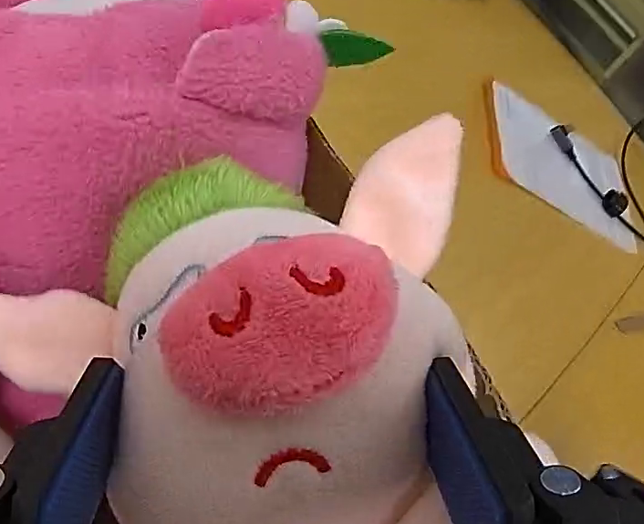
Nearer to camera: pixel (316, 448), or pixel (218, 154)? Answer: Pixel (316, 448).
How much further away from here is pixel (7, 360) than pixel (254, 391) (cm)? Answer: 2.3 centimetres.
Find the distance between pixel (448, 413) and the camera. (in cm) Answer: 10.1 centimetres.
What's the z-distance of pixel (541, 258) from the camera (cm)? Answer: 39.2 centimetres.
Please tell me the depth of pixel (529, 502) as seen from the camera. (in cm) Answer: 7.6 centimetres.
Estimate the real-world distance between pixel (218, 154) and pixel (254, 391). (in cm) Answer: 7.9 centimetres.
